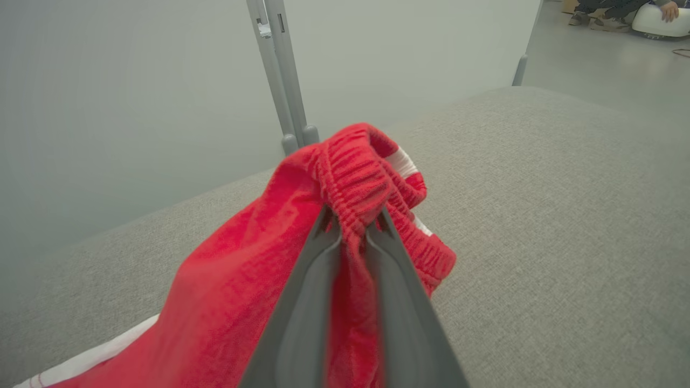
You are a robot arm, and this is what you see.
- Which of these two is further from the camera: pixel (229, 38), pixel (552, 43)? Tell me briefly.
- Pixel (552, 43), I'd say.
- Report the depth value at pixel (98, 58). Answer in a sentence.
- Pixel (98, 58) sits about 384 mm away.
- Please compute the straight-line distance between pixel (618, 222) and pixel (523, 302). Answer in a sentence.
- They're about 151 mm apart.
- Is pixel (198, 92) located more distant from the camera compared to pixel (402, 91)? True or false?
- False
